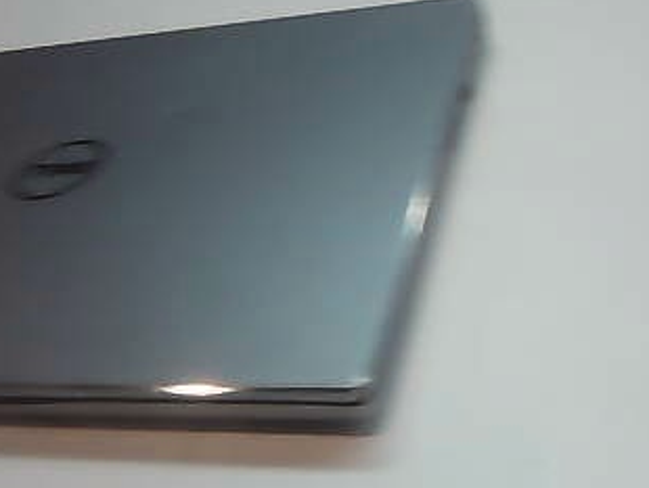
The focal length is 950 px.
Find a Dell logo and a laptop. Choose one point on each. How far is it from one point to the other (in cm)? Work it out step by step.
Dell logo: at (70, 162), depth ~ 39.4 cm
Laptop: at (153, 229), depth ~ 33.9 cm
Difference in the image plane ~ 5.6 cm
Depth difference = 39.4 - 33.9 = 5.5 cm
Straight-line distance = sqrt(difference in the image plane**2 + depth difference**2) = sqrt(5.6**2 + 5.5**2) = 7.8 cm
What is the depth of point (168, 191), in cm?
35.7
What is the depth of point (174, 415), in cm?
28.8
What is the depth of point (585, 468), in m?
0.241
